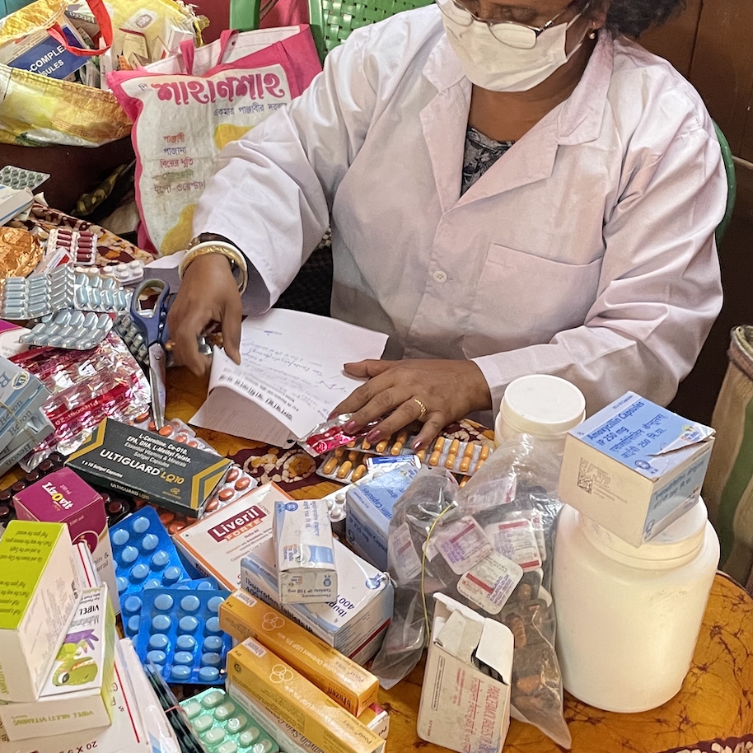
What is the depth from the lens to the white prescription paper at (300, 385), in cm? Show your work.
Opposite edges: (213, 348), (353, 391)
True size parallel to the image plane ≈ 20.0 cm
Apparent size = √((353 - 213)² + (391 - 348)²) = 146 px
Focal length ≈ 1090 px
Depth = focal length · true size / apparent size = 1090 · 20.0 / 146 = 149.3 cm
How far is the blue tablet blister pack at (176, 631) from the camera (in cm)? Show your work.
Opposite edges: (126, 635), (228, 635)
True size parallel to the image plane ≈ 10.7 cm
Apparent size = 228 - 126 = 102 px
Depth = focal length · true size / apparent size = 1090 · 10.7 / 102 = 114.3 cm
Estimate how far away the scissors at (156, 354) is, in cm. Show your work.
Opposite edges: (161, 280), (156, 428)
True size parallel to the image plane ≈ 21.4 cm
Apparent size = √((161 - 156)² + (428 - 280)²) = 148 px
Depth = focal length · true size / apparent size = 1090 · 21.4 / 148 = 157.6 cm
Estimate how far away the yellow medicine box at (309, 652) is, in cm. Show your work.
Opposite edges: (222, 602), (375, 701)
True size parallel to the image plane ≈ 17.3 cm
Apparent size = √((375 - 222)² + (701 - 602)²) = 182 px
Depth = focal length · true size / apparent size = 1090 · 17.3 / 182 = 103.6 cm
